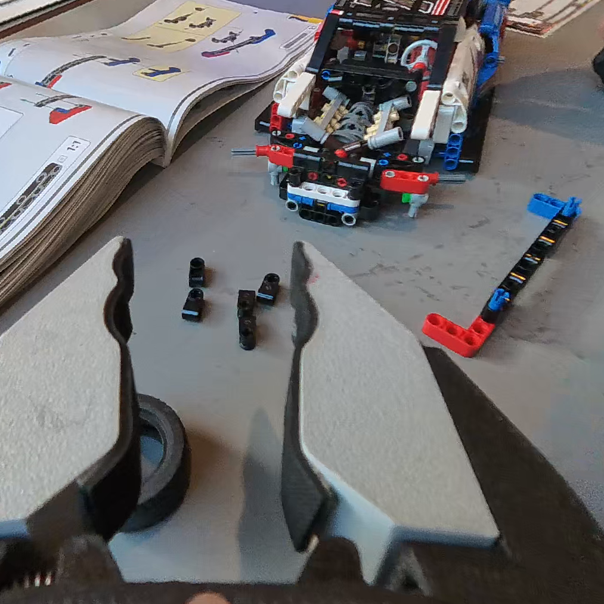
**Which one is more in the foreground, the point at <20, 228> or the point at <244, 147>?
a: the point at <244, 147> b: the point at <20, 228>**
b

**I'm trying to tell which is farther from the camera, the point at <471, 311> or the point at <223, 72>.
a: the point at <471, 311> b: the point at <223, 72>**
b

**Straight-line distance, the point at <223, 72> to the point at <146, 282>?
a: 471 millimetres b: 1025 millimetres c: 217 millimetres d: 100 millimetres**
c

**What distance is the point at <146, 282> from the camera at?
a: 31 millimetres b: 60 millimetres c: 235 millimetres d: 119 millimetres**
c

**What distance is there between the point at <244, 147> and the point at <20, 228>?
a: 258 millimetres b: 159 millimetres c: 60 millimetres d: 97 millimetres**
b

**For this image, determine the depth of the point at <476, 221>.
a: 281 millimetres b: 158 millimetres c: 503 millimetres**
a

**Determine whether the point at <451, 271> is positioned at a distance of less than 110 millimetres from the camera.
a: No b: Yes**
a

